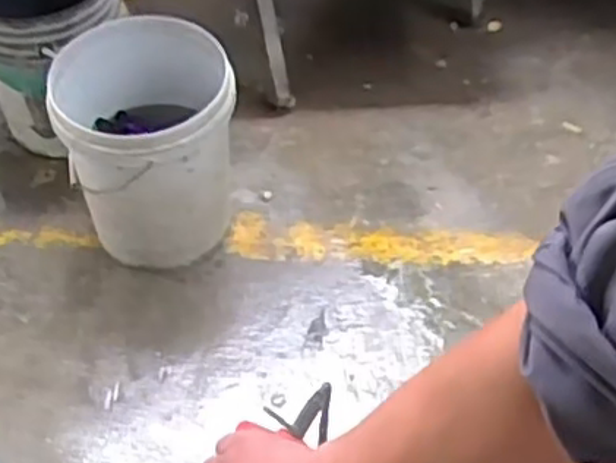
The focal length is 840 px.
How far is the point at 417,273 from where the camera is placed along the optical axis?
66.25 inches

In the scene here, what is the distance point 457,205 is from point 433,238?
0.112 meters

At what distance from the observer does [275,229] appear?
1750 mm

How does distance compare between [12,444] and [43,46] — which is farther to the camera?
[43,46]

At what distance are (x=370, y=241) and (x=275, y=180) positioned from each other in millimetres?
250

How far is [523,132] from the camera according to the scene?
6.386ft

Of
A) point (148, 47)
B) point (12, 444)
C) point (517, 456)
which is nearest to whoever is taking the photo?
point (517, 456)

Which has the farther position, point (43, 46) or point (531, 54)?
point (531, 54)

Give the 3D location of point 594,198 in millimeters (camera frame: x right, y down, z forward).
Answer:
(117, -12, 363)

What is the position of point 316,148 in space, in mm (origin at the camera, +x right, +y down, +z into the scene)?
(16, -179, 1909)

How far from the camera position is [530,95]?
6.766 ft

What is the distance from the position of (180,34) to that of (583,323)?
1.336 metres

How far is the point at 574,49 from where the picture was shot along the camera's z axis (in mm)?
2202

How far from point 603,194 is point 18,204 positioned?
164.0 centimetres

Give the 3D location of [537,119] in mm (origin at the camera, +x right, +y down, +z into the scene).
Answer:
(504, -241, 1971)

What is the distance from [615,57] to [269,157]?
2.936ft

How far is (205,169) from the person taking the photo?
4.974 feet

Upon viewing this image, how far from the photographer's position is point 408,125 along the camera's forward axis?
1.960m

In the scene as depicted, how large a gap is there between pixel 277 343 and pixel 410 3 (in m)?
0.868

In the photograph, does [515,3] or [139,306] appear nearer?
[139,306]

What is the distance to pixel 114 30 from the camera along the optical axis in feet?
5.191

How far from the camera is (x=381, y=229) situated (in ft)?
5.763

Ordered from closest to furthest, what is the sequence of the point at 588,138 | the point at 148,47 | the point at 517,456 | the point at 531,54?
1. the point at 517,456
2. the point at 148,47
3. the point at 588,138
4. the point at 531,54
